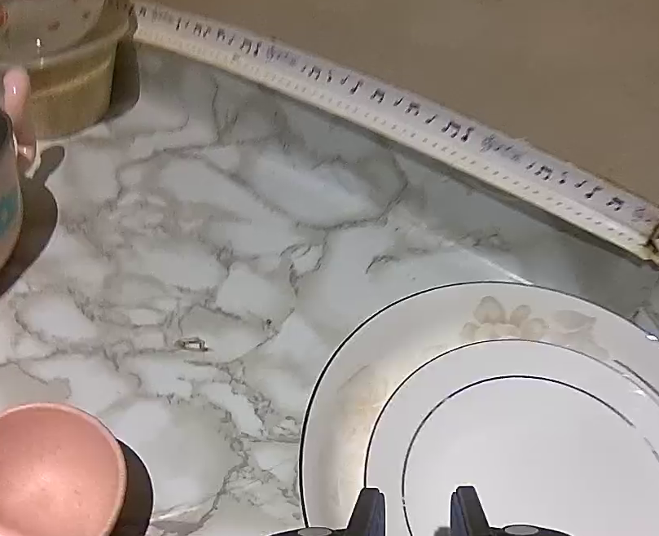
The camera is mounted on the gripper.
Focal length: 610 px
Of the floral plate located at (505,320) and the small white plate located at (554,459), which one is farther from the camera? the floral plate
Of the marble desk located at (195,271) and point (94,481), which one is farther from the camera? the marble desk located at (195,271)
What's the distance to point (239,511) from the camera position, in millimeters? 228 mm
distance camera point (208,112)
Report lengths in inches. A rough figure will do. 17 in
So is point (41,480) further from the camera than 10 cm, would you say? yes
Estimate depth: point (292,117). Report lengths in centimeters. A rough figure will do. 38 cm
